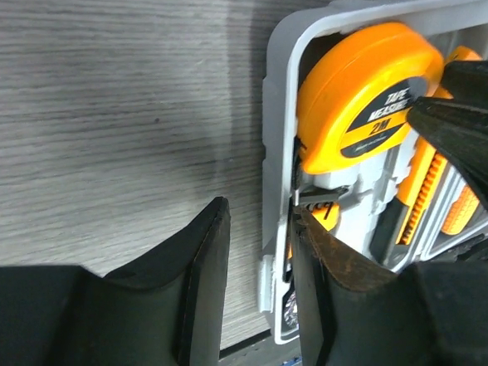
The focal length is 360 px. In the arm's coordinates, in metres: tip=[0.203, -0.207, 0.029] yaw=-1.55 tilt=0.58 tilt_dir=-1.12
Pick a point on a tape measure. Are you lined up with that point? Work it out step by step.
Tape measure: pixel (379, 69)
Going straight down, the gripper lands at: (236, 185)
Error right in the image ≈ 0.033 m
Error up in the image ≈ 0.061 m
Image right, in the arm's axes = (cos(yaw), sin(yaw)) = (cos(-1.55), sin(-1.55)) = (0.021, -1.000)
Image up, in the arm's axes = (-sin(yaw), cos(yaw)) = (1.000, 0.021)
Move = error right · image right + error up · image up = 0.033 · (0.021, -1.000) + 0.061 · (1.000, 0.021) = (0.062, -0.032) m
Goal = tip + move = (0.203, -0.207) + (0.062, -0.032) = (0.265, -0.239) m
Length of the move = √(0.062² + (-0.032)²) = 0.070 m
Lined up (within 0.02 m)? 0.070 ≥ 0.02, so no
